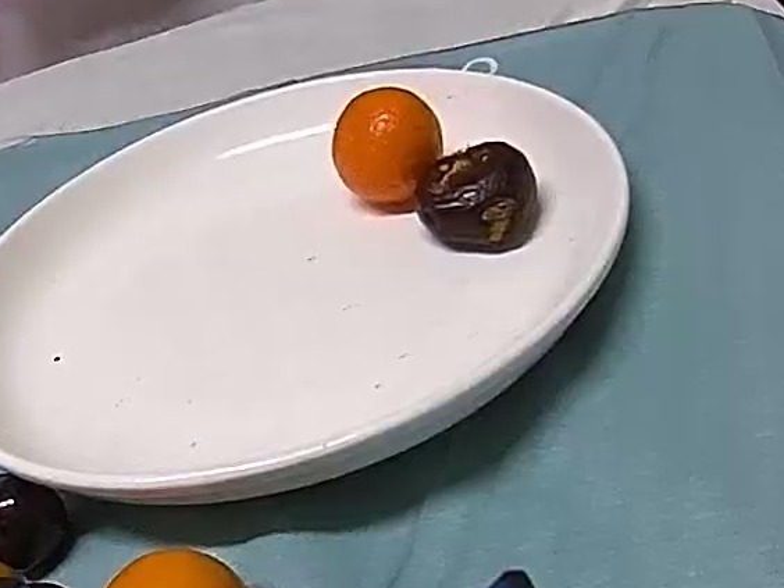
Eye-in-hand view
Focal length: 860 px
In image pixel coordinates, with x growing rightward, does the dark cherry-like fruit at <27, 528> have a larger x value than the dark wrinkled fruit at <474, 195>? no
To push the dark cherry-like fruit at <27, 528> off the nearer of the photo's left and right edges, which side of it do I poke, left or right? right
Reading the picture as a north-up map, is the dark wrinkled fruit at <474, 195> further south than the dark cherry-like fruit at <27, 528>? no
